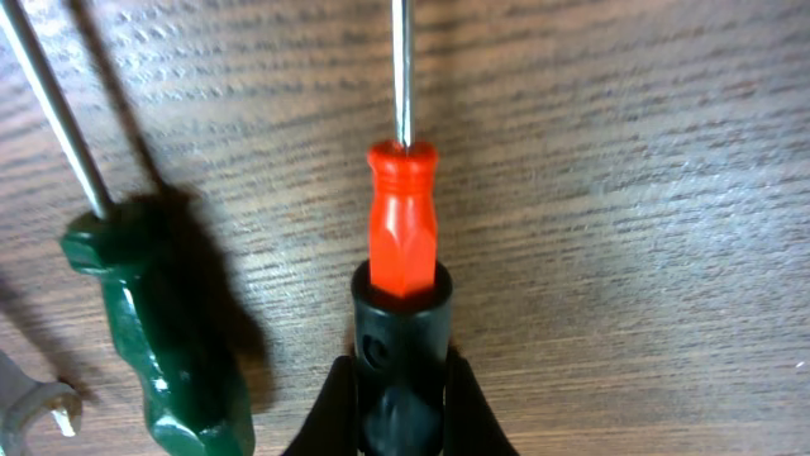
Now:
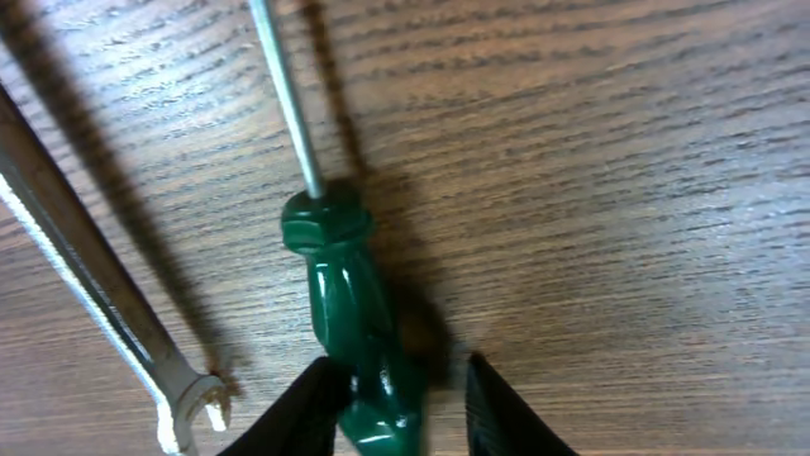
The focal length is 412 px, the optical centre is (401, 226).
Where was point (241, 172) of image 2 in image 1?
[42, 187]
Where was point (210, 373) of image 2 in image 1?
[58, 380]
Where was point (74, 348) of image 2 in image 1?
out of view
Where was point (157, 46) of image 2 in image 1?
out of view
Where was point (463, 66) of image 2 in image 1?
[236, 94]
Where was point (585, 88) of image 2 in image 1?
[351, 117]
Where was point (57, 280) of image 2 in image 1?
out of view
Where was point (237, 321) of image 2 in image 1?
[74, 329]
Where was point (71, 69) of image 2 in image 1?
out of view
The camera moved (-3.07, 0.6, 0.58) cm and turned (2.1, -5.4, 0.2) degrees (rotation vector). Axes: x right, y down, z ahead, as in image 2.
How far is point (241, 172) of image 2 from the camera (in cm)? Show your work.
In image 1: (42, 187)
Lens distortion: small
With the camera's turn undone = (42, 187) rotated by (-2.1, 5.4, -0.2) degrees = (106, 206)
Disparity in x = 106 - 241 = -135 px
Pixels from centre = 106 - 401 = -295 px
Depth = (focal length × move right - pixels from centre × move ahead) / disparity = (412 × (-3.07) - (-295) × 0.58) / (-135) = (-1264.84 - (-171.1)) / (-135) = -1093.74 / (-135) = 8.1 cm
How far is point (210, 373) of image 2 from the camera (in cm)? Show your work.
In image 1: (58, 380)
Lens distortion: small
With the camera's turn undone = (58, 380) rotated by (-2.1, 5.4, -0.2) degrees = (116, 387)
Disparity in x = 116 - 210 = -94 px
Pixels from centre = 116 - 401 = -285 px
Depth = (focal length × move right - pixels from centre × move ahead) / disparity = (412 × (-3.07) - (-285) × 0.58) / (-94) = (-1264.84 - (-165.3)) / (-94) = -1099.54 / (-94) = 11.7 cm
